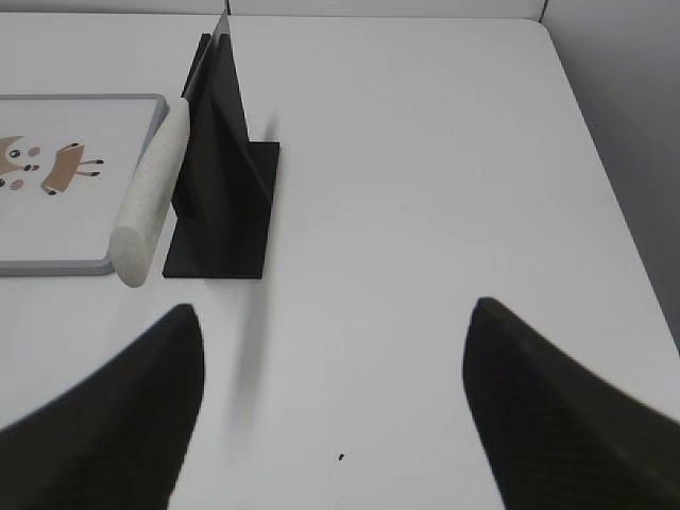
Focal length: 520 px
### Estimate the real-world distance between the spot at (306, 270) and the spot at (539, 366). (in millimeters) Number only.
332

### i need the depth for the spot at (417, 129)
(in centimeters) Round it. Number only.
51

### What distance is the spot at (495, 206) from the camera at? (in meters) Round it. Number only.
0.45

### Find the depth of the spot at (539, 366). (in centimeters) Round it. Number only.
9

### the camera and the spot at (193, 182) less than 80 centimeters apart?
yes

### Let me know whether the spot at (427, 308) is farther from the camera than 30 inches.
no

